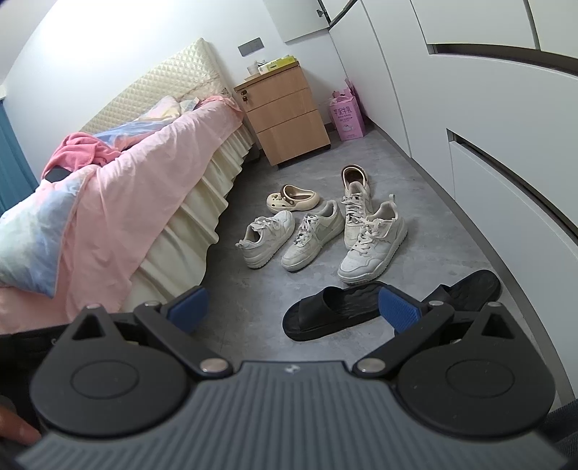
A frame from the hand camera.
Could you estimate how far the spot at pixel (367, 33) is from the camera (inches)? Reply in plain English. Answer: Relative to the camera, the spot at pixel (367, 33) sits at a depth of 30.5 in.
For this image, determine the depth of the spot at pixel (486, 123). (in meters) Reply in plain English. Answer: The spot at pixel (486, 123) appears at a camera distance of 0.369 m.
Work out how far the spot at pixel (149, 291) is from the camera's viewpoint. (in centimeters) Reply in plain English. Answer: The range from the camera to the spot at pixel (149, 291) is 61.2 cm.
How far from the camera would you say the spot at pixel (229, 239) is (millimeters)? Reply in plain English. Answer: The spot at pixel (229, 239) sits 1223 mm from the camera.
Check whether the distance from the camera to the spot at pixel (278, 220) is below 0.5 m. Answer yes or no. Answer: No
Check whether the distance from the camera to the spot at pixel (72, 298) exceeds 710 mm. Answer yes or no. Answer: No
